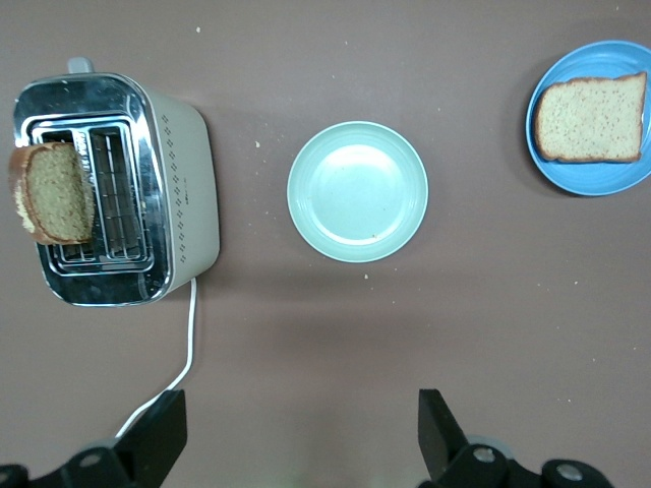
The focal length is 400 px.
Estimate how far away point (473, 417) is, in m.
0.634
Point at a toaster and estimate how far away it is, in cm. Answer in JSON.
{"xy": [140, 142], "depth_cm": 40.6}
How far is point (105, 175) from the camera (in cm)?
43.6
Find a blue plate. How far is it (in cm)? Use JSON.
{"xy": [606, 58], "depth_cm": 52.5}
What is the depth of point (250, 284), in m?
0.615
